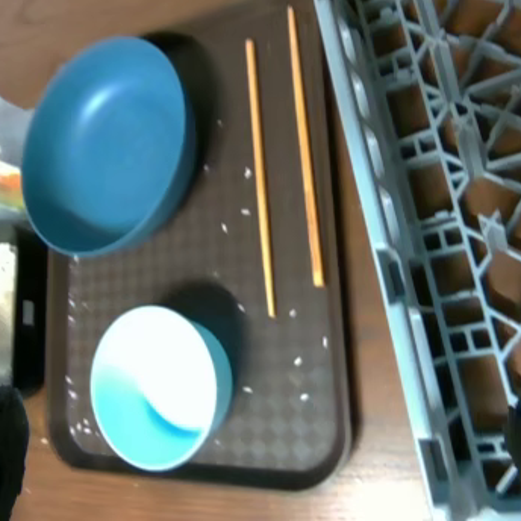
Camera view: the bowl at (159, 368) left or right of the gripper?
Left
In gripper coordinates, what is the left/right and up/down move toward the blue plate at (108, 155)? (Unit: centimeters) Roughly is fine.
15 cm left; 5 cm down
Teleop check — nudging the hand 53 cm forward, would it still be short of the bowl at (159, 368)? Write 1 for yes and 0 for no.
0
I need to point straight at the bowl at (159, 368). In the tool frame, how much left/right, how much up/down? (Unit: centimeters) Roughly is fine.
9 cm left; 20 cm down
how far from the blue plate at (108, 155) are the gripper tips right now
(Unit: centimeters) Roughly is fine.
Approx. 44 cm
